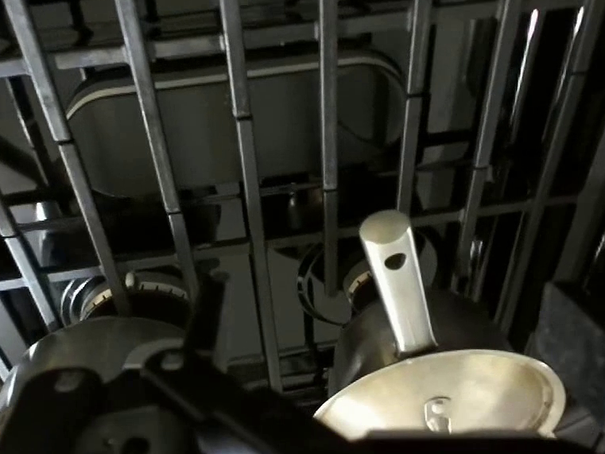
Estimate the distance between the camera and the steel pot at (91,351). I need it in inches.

14.7 inches

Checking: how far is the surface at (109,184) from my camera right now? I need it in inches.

15.2 inches

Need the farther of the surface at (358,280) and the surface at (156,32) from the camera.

The surface at (358,280)

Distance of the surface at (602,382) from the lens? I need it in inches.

5.2 inches

